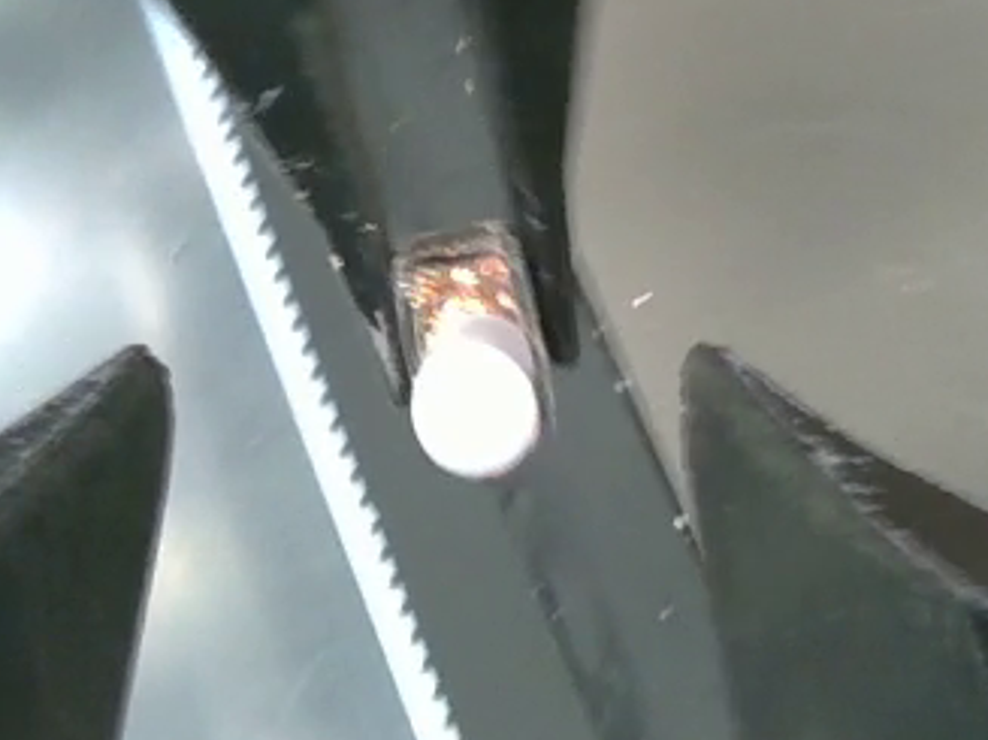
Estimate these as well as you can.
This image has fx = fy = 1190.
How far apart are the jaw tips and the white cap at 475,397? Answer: 0.3 inches
